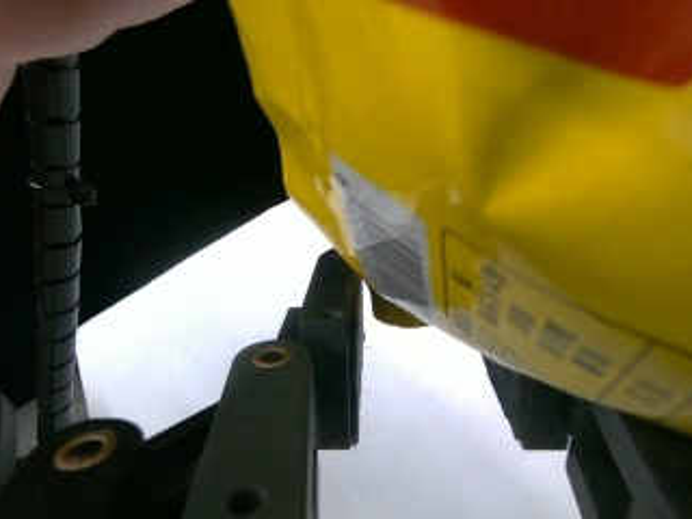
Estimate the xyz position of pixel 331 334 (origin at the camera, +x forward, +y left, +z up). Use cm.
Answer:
(7.9, 0.2, -1.2)

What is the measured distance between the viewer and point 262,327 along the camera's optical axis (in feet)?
1.02

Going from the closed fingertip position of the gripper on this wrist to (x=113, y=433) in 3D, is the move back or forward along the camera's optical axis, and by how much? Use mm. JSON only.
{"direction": "back", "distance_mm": 50}

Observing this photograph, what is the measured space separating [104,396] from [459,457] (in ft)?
0.76

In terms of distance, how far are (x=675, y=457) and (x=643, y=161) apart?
37 millimetres

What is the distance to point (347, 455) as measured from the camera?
0.756ft

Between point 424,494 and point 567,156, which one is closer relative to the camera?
point 567,156

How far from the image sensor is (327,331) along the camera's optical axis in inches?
3.11

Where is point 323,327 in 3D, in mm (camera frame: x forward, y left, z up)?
(79, 4, -11)

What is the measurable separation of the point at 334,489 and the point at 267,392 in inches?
7.05

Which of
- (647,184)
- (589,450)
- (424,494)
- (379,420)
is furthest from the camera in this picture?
(379,420)

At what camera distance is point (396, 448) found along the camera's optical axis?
0.22 m

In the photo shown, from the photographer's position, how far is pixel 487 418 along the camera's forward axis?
0.717ft

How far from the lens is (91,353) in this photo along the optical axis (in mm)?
348

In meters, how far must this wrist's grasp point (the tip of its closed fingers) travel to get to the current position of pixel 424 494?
0.13

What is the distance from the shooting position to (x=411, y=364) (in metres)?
0.26

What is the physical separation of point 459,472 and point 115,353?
9.90 inches

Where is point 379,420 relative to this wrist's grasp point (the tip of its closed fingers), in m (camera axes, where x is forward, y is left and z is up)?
(0.126, 0.000, -0.073)

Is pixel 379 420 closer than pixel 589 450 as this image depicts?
No

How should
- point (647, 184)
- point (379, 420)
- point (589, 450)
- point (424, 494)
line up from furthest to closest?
point (379, 420) > point (424, 494) > point (589, 450) > point (647, 184)

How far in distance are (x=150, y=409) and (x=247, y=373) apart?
0.26 meters

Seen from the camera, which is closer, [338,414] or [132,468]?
[132,468]

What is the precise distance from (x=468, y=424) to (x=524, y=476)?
0.03m

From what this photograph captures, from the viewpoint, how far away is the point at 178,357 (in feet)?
1.04

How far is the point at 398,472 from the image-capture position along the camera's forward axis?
0.22 meters

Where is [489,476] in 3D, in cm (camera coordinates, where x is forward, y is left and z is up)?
(20.0, -6.3, -9.5)

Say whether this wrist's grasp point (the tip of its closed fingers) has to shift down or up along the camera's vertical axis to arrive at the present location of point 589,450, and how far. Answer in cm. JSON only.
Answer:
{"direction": "down", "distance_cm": 2.1}
